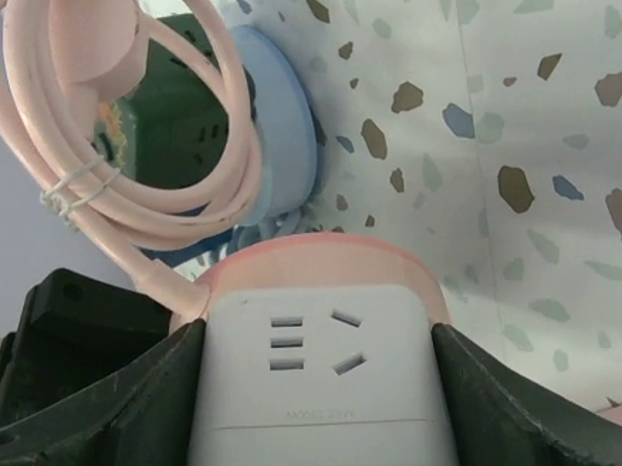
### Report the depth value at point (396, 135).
0.241 m.

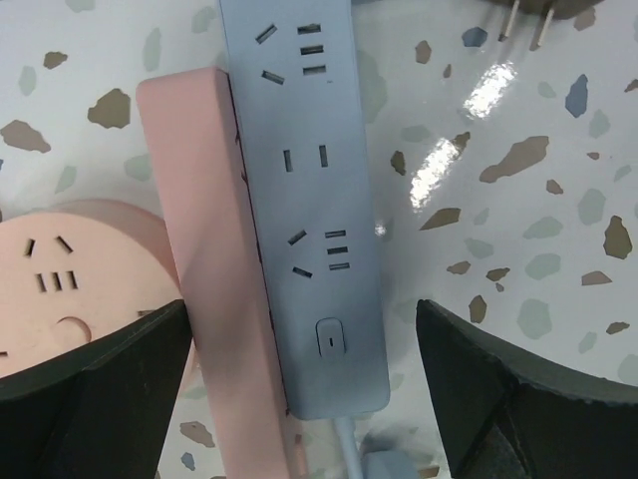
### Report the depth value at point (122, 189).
0.170 m.

